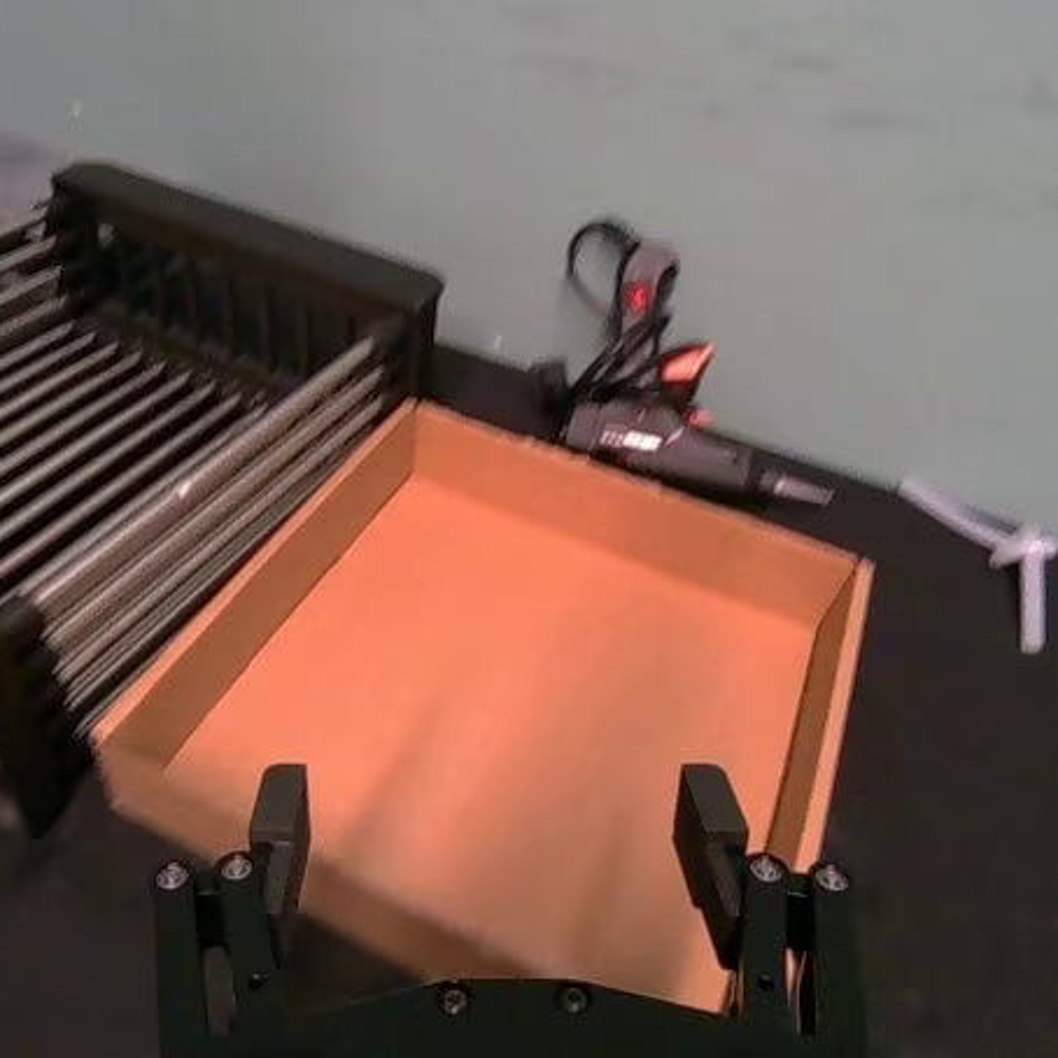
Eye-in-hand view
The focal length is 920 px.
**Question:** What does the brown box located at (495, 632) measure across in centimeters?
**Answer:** ~20.3 cm

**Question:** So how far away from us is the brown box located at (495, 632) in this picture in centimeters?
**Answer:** ~36.0 cm

